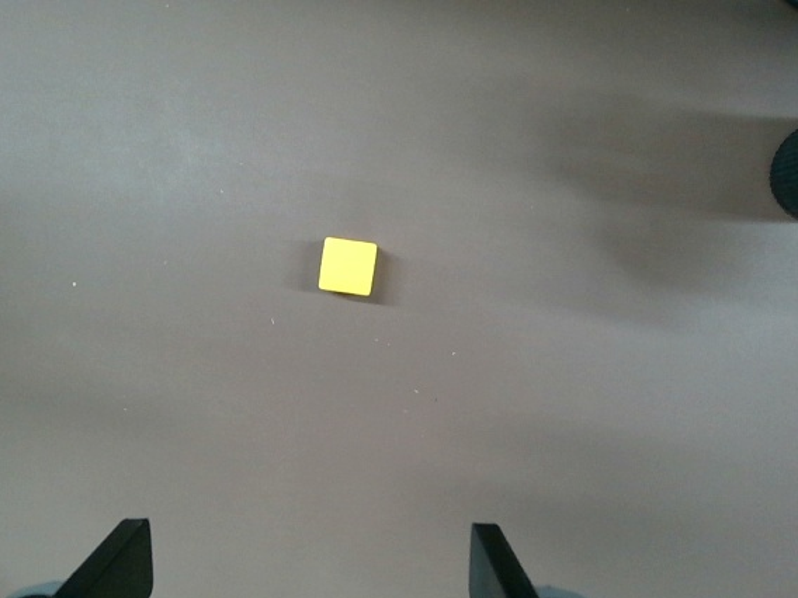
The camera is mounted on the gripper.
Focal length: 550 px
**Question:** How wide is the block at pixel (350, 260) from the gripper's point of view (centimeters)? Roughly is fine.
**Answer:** around 5 cm

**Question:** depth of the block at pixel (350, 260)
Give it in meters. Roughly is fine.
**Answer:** around 0.51 m

